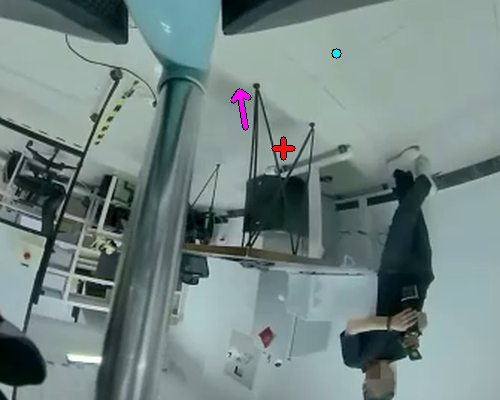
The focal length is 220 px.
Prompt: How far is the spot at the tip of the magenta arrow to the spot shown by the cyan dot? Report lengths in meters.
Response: 0.45

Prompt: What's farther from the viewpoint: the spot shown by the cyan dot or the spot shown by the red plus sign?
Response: spot shown by the red plus sign

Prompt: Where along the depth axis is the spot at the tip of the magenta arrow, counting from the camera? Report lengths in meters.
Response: 0.99

